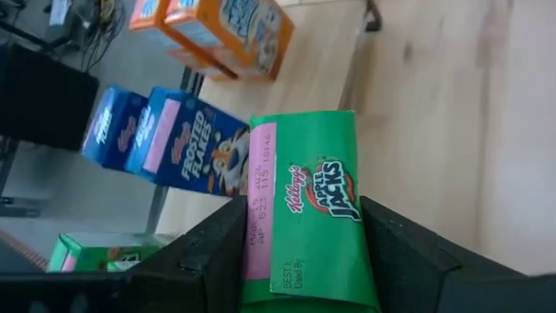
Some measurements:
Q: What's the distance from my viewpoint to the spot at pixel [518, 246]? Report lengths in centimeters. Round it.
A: 24
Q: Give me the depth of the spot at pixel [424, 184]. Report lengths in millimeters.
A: 281
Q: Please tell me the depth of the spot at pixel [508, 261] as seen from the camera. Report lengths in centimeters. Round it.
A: 24
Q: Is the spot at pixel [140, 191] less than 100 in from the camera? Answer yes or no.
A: Yes.
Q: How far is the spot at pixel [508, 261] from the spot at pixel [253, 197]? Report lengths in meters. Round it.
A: 0.24
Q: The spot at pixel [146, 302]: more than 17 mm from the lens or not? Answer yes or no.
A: Yes.
